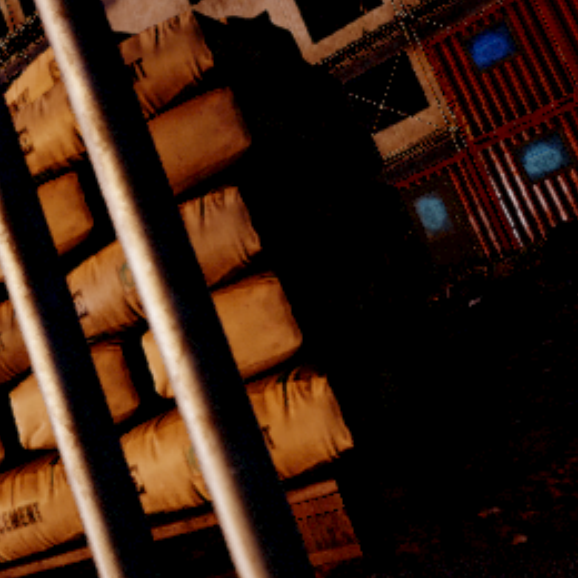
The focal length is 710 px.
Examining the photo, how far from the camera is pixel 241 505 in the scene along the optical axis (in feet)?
1.66

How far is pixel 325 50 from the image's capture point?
24910mm

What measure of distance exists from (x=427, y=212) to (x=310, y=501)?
15.2 metres

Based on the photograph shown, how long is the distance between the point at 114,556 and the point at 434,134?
73.7 ft

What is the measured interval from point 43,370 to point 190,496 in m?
0.98

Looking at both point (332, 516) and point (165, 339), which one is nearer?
point (165, 339)

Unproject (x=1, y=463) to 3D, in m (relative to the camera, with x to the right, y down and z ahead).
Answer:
(-0.69, 0.41, 1.73)

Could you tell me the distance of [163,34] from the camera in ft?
4.77

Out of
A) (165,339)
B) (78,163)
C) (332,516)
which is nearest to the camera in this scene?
(165,339)

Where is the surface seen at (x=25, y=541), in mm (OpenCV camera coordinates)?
(-626, 584, 1730)

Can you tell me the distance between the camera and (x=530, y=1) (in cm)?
1461

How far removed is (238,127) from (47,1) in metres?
0.90

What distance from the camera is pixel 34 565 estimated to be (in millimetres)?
1729

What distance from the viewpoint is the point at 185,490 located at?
153cm

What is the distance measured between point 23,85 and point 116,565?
159 centimetres

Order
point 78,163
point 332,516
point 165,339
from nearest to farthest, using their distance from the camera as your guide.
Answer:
point 165,339
point 332,516
point 78,163

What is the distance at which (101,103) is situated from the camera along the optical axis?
0.52m

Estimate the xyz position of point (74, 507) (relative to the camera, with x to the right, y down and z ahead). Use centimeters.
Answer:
(-49, 49, 166)

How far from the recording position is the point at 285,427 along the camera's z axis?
141 centimetres

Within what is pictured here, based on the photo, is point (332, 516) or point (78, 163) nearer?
point (332, 516)

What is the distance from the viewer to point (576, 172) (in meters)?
14.7

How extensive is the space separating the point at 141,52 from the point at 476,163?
14831 millimetres
